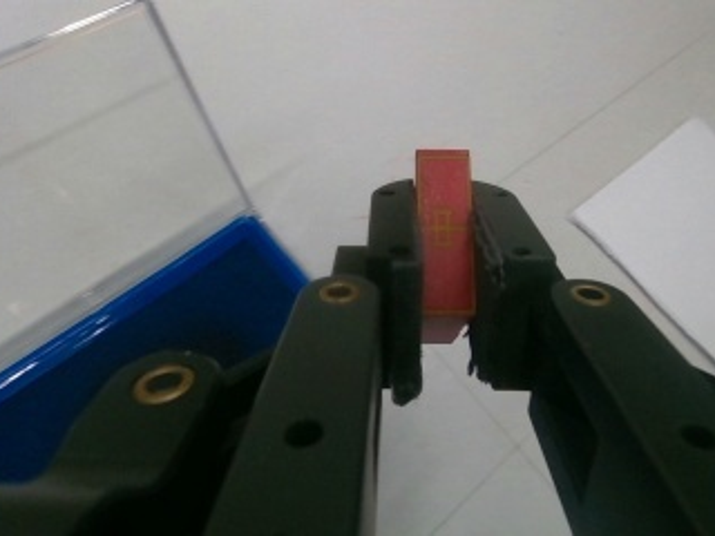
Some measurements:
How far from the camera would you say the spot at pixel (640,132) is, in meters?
It's about 0.252 meters away.
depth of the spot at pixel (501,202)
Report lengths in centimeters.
I'd estimate 10.3 centimeters.
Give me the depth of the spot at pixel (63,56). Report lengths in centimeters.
About 25.3 centimeters from the camera.
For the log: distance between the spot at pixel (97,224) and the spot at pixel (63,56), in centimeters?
Close to 9.9 centimeters.
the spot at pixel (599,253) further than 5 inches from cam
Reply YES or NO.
YES
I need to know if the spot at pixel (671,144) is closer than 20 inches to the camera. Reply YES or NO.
YES
